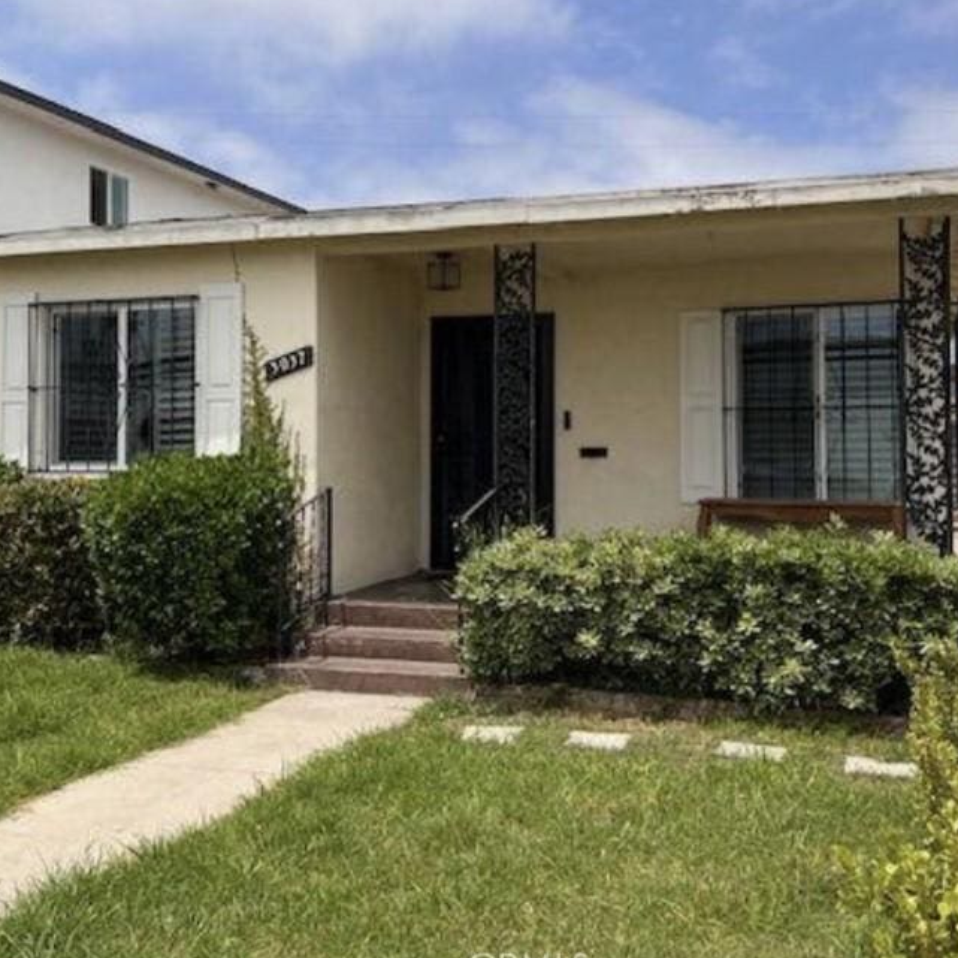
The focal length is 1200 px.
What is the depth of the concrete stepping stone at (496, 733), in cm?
608.6
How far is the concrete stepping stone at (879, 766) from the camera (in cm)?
542.6
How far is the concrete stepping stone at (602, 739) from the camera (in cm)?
593.4
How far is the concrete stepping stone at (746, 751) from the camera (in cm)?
568.8
